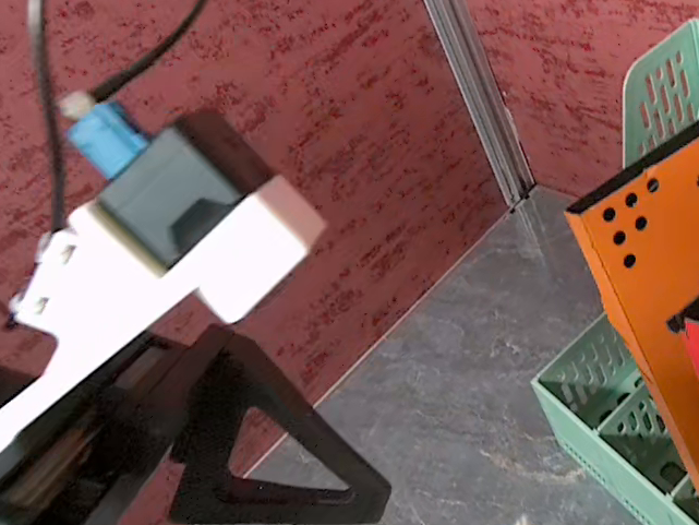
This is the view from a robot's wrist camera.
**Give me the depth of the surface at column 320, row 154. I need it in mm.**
848mm.

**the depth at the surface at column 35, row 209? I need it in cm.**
72.8cm.

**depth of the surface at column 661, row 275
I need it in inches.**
15.5in.

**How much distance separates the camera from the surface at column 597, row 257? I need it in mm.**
387mm.

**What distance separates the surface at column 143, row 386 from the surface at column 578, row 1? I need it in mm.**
593mm.

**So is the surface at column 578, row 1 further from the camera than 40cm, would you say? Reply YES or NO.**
YES.

